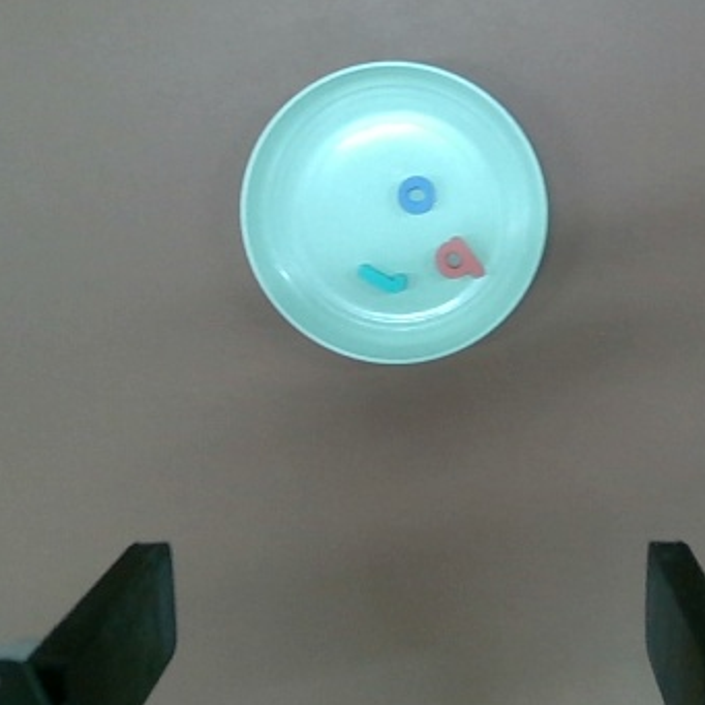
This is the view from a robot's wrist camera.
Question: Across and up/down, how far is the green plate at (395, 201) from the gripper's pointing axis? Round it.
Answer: Move 4 centimeters left and 7 centimeters up.

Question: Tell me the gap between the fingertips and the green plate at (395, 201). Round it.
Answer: Estimated at 39 centimeters.

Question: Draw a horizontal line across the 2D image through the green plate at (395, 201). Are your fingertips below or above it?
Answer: In the 2D image, the fingertips are below the green plate at (395, 201).

